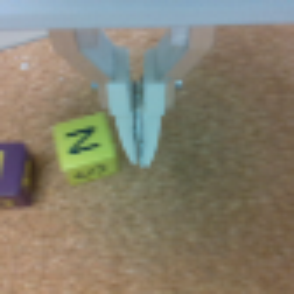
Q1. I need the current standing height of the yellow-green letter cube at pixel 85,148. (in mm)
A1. approximately 34 millimeters

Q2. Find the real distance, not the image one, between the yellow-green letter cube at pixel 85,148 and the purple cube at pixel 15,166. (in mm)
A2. approximately 44 millimeters

